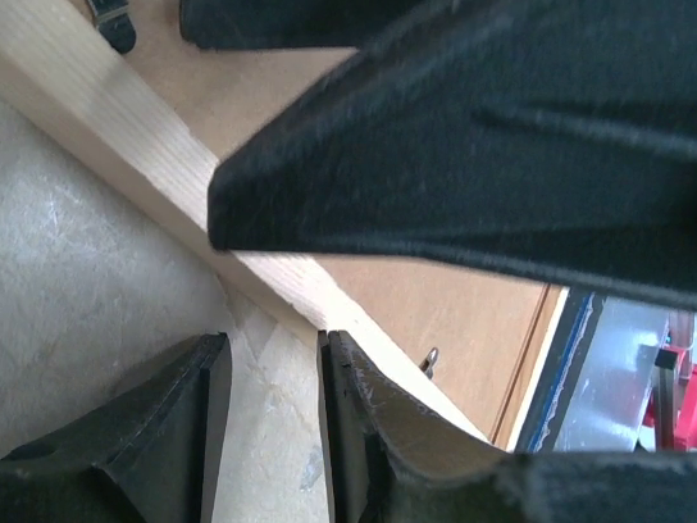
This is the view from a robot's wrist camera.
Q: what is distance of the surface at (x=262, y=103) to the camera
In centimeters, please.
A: 14.7 centimeters.
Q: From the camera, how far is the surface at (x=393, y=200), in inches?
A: 2.7 inches.
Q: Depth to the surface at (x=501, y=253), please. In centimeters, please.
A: 7.9 centimeters.
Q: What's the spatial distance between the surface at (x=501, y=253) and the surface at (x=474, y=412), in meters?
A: 0.233 meters.
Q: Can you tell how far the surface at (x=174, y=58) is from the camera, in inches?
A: 4.8 inches.
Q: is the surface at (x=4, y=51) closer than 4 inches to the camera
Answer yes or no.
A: Yes.
